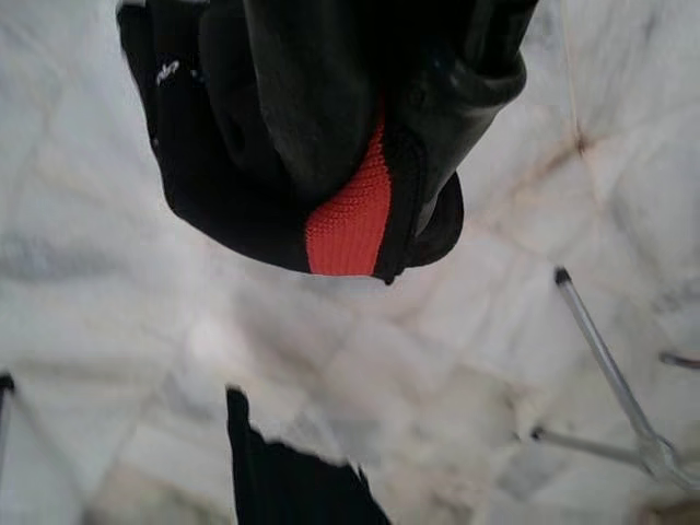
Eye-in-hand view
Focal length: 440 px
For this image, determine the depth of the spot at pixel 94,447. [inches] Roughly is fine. Approx. 34 inches.
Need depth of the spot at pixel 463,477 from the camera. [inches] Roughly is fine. Approx. 45 inches.
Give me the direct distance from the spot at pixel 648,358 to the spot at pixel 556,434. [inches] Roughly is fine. Approx. 12 inches.
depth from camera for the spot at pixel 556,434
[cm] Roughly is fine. Approx. 105 centimeters.
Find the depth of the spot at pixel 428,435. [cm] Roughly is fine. Approx. 104 centimeters.
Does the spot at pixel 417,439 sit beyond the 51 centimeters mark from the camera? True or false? True.
